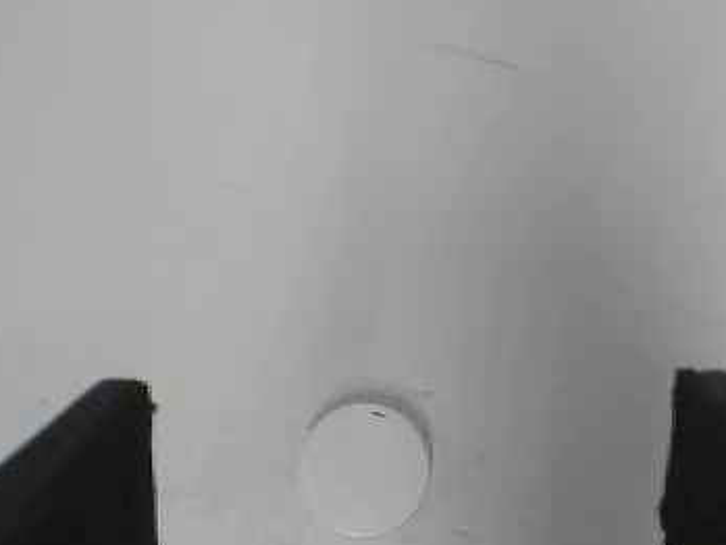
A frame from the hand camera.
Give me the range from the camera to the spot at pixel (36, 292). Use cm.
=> 31.5 cm.
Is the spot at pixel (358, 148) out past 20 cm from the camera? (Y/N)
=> Y
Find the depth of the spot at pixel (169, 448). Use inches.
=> Depth: 12.0 in.
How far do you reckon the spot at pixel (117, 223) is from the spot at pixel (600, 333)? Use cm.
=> Approximately 15.1 cm.
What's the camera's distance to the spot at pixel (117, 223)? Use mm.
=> Estimated at 318 mm.
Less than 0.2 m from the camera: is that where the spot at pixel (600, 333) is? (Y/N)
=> N
